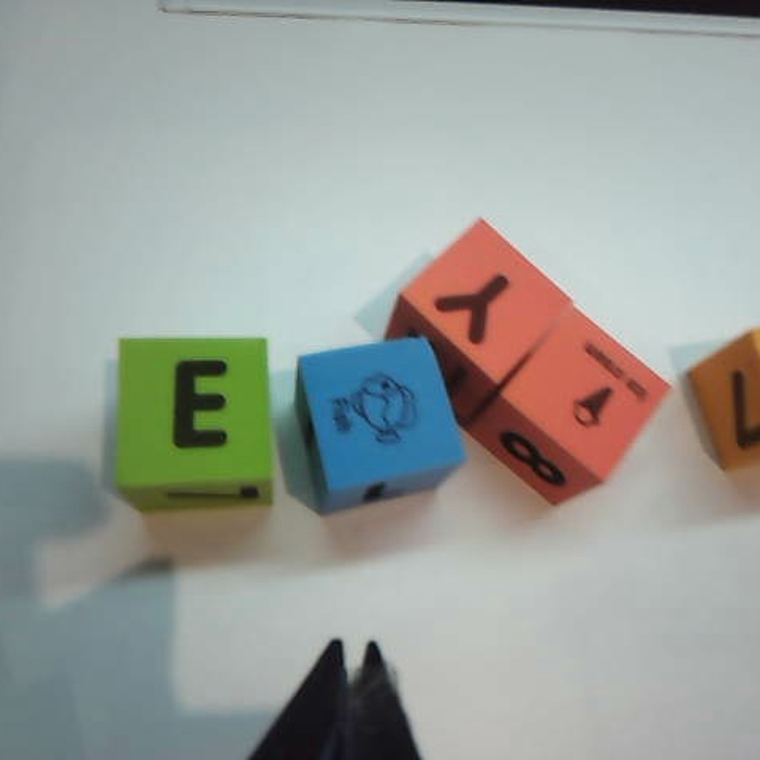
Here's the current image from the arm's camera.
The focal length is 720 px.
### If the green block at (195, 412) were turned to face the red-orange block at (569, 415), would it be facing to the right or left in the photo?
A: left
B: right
B

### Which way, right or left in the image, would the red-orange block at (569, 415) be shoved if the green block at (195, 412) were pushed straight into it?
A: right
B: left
A

